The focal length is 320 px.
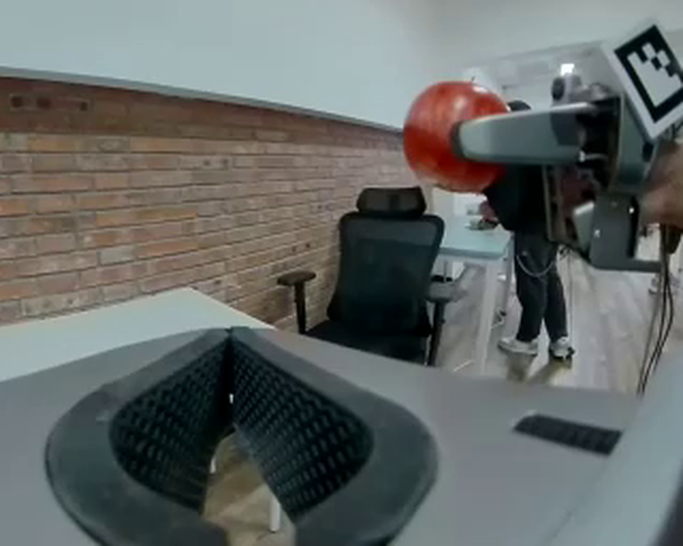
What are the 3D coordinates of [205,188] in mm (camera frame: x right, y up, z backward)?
(-455, 279, -1010)

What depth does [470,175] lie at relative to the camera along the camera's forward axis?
0.668 feet

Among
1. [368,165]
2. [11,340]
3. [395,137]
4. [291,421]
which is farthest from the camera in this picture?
[395,137]

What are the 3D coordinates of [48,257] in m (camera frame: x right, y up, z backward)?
(-0.754, -0.005, -0.629)

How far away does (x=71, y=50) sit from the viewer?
437 millimetres

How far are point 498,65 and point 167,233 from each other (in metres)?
3.228

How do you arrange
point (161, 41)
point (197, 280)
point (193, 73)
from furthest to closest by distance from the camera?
1. point (197, 280)
2. point (193, 73)
3. point (161, 41)

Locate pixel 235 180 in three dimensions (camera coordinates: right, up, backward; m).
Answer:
(-0.380, 0.336, -1.112)

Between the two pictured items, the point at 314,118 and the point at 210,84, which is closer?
the point at 210,84

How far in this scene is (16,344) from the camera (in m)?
0.525

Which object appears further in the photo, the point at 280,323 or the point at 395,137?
the point at 395,137

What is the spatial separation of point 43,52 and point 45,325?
0.712 m

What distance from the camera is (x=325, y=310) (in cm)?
178.5

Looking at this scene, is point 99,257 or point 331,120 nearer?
point 99,257

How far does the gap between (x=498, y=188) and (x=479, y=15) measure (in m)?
3.253

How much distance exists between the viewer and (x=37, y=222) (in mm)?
584

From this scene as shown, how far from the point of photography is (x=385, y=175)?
2118 mm

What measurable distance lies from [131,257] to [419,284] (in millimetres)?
1179

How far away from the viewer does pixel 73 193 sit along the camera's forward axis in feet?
2.117

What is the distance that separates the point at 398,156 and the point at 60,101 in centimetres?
209.9

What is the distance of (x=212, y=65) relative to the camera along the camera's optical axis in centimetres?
77.7

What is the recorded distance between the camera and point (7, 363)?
46.0cm

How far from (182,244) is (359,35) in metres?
1.400
